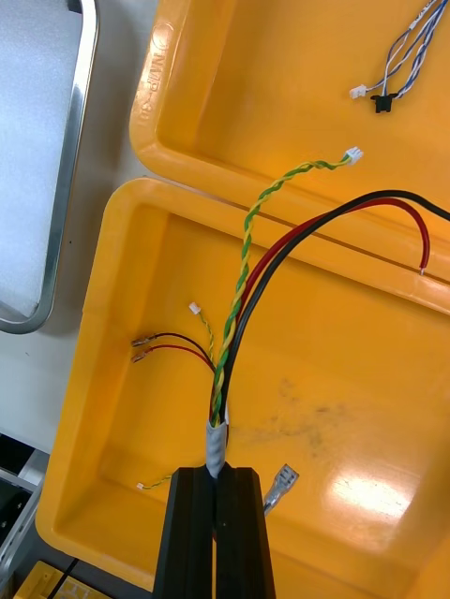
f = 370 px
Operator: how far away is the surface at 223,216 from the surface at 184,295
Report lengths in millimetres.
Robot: 99mm
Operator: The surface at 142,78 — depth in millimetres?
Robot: 189mm
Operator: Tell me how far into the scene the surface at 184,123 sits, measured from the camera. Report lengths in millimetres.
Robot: 229mm
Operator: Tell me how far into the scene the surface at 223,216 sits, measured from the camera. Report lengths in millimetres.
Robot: 201mm
